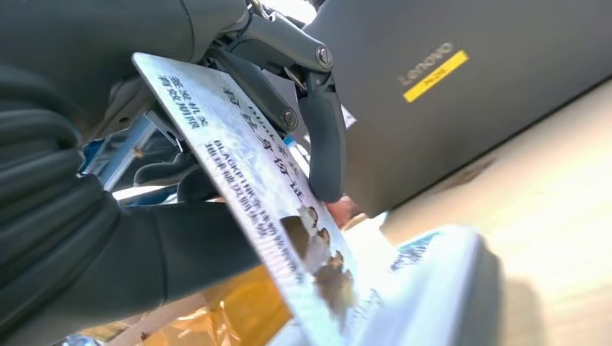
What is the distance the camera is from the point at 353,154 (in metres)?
0.390

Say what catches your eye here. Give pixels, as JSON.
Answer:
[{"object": "ID card", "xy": [246, 188]}]

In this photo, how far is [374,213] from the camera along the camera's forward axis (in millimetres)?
413

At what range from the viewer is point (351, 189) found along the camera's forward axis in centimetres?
40.9
